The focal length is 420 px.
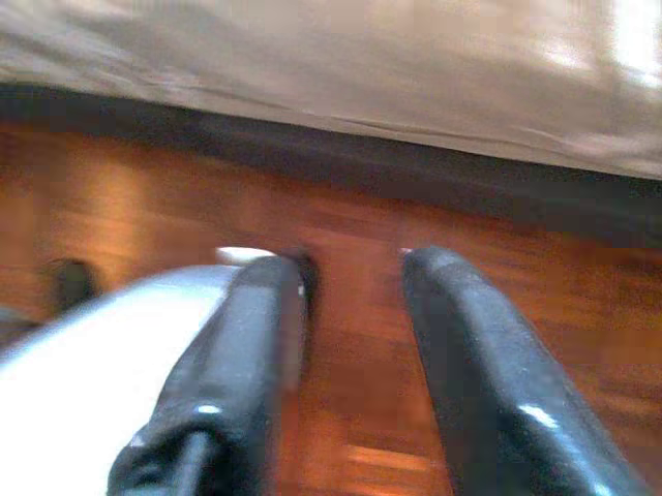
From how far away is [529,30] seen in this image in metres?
0.272

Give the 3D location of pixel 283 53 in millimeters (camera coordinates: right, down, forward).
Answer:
(-34, -148, 319)

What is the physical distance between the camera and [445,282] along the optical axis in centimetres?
7.5

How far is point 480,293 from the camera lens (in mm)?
69

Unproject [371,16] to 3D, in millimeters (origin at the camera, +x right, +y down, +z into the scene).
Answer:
(30, -156, 281)

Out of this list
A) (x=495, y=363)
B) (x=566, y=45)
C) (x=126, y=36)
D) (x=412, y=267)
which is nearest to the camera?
(x=495, y=363)

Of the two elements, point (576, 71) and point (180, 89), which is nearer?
point (576, 71)

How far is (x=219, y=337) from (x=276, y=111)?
1.210 ft

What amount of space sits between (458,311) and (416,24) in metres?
0.272

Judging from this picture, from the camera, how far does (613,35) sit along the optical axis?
0.876 feet

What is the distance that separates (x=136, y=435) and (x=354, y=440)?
0.717m

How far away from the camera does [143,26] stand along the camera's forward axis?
0.305m

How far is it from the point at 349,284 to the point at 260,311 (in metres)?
0.622

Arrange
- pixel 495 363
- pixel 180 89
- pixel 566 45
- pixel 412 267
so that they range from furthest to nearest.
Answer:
pixel 180 89 → pixel 566 45 → pixel 412 267 → pixel 495 363

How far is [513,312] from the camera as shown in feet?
0.216

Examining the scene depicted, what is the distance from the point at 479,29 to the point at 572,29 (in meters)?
0.059

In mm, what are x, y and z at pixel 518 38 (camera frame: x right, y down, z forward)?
(129, -139, 277)

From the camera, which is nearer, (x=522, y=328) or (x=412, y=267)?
(x=522, y=328)

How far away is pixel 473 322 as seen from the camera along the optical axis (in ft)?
0.213

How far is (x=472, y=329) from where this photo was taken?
64 millimetres

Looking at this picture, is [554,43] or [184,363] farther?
[554,43]

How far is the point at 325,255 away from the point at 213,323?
24.41 inches

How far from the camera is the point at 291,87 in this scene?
360mm
